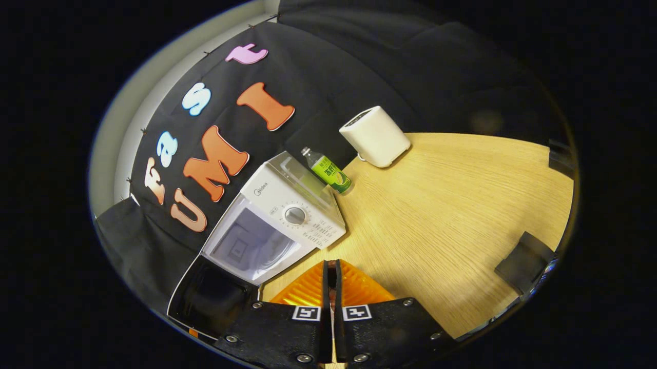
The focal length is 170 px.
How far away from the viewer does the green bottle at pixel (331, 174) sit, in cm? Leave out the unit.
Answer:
49.2
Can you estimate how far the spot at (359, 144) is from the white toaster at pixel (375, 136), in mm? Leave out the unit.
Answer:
57
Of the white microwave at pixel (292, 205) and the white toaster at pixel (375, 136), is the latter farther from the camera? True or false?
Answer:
True
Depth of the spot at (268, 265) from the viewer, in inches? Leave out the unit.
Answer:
16.7
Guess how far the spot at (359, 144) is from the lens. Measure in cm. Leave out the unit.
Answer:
42.2
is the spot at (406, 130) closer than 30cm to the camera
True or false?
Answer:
False
